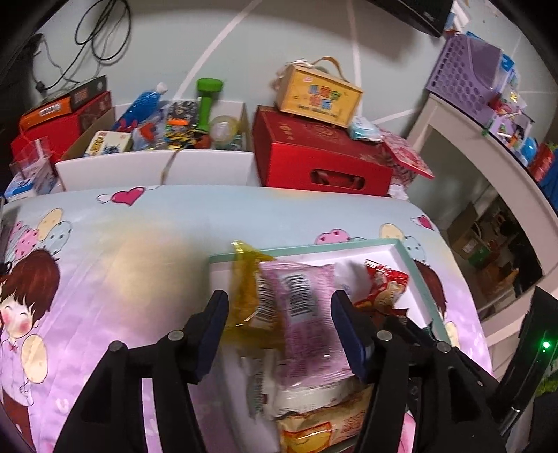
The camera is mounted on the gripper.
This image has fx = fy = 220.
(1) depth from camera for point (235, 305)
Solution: 193 mm
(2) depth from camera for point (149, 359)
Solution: 63 mm
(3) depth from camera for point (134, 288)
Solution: 196 mm
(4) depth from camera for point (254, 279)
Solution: 190 mm
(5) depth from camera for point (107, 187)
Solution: 297 mm
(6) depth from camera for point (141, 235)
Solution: 236 mm
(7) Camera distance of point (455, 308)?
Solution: 276 mm
